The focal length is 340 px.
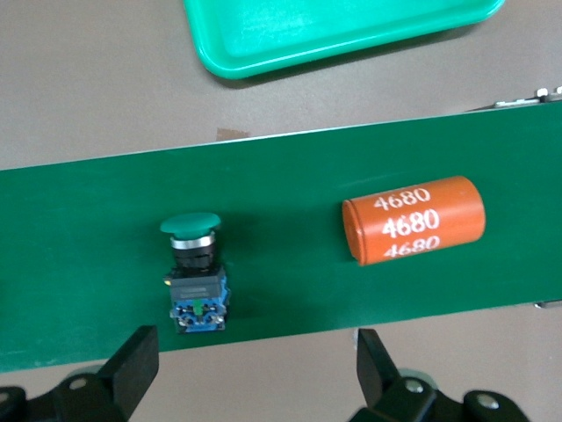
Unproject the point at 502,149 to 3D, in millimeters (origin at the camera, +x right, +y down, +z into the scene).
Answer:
(156, -45, 239)

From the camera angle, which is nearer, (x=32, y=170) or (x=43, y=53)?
(x=32, y=170)

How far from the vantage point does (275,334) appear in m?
0.255

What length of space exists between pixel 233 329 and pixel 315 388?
0.483 feet

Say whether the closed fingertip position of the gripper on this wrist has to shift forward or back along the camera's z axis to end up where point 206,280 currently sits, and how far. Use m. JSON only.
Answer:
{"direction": "forward", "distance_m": 0.042}

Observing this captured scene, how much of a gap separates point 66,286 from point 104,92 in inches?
6.44

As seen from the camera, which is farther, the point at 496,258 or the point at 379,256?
the point at 496,258

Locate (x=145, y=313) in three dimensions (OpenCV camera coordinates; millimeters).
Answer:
(-102, 74, 249)

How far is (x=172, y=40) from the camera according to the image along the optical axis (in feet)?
0.934

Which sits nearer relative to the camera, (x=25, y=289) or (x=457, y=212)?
(x=457, y=212)

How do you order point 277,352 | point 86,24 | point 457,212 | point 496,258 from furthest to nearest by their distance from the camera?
point 277,352 > point 86,24 > point 496,258 > point 457,212

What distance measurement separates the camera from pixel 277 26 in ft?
0.934

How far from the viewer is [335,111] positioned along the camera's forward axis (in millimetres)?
299

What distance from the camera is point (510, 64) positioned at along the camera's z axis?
0.297 metres

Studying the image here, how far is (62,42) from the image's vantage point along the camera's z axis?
28.3cm

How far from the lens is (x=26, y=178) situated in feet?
0.753

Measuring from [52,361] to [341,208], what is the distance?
0.799ft

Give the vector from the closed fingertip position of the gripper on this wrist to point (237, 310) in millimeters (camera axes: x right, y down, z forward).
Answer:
(-23, 13, 87)

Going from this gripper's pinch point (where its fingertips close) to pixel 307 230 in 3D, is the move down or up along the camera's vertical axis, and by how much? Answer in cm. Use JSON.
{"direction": "up", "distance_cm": 4.7}

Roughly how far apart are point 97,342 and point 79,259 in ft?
0.212

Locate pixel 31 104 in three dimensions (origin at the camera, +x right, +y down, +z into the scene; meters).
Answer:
(-0.218, -0.094, 0.291)

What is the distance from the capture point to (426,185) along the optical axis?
0.219 m

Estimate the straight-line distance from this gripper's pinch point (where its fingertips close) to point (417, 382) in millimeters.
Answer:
80

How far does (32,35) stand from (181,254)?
239 mm

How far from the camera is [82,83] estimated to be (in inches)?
11.38

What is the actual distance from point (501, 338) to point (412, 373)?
3.82 inches

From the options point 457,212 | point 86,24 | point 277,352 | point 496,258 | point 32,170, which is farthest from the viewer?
point 277,352
